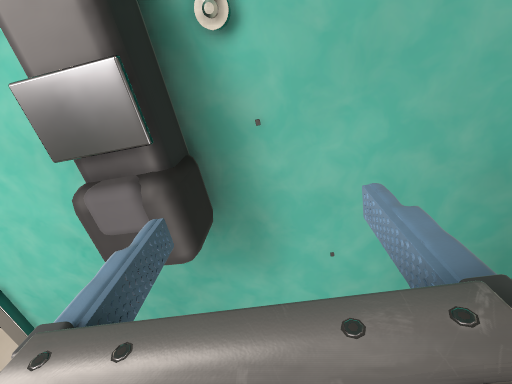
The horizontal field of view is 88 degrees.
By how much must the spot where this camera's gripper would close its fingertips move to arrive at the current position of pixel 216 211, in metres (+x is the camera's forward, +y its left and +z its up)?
(0.255, 0.063, -0.015)

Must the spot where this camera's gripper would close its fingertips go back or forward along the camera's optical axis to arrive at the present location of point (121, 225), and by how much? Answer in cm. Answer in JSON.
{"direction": "forward", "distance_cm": 13.1}

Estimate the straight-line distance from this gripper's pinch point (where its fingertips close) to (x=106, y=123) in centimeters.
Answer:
19.2

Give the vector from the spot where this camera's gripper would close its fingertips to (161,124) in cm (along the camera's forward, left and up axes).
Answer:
(13.5, 10.5, 8.7)

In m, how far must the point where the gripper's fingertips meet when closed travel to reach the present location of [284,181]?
0.224

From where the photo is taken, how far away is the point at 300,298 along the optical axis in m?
0.476

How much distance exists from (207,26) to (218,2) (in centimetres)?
2.5

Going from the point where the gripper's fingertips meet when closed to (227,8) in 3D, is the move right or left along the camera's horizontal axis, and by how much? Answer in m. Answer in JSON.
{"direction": "left", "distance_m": 0.033}

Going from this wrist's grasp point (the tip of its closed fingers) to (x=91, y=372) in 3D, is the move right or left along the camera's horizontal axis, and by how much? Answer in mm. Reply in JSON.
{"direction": "left", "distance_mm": 38}

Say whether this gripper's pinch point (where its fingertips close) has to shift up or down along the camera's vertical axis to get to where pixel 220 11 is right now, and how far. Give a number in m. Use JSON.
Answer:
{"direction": "up", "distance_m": 0.200}

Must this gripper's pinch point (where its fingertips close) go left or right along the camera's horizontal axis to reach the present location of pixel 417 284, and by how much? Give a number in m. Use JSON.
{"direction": "right", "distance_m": 0.053}

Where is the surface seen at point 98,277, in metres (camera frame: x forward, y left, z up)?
(0.111, 0.066, -0.036)

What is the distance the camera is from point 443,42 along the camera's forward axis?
0.911 ft

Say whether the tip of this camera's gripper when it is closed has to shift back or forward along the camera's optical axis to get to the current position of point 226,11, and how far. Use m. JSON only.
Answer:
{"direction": "forward", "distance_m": 0.123}

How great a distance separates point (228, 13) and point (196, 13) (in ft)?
0.110

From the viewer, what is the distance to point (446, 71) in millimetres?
290

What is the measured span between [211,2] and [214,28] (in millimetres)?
23

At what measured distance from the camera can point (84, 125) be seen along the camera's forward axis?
25.5 centimetres

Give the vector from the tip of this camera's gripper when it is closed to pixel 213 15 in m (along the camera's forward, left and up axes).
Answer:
(0.119, 0.047, 0.194)

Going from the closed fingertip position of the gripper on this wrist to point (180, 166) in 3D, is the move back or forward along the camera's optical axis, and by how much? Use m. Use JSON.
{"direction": "forward", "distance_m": 0.158}
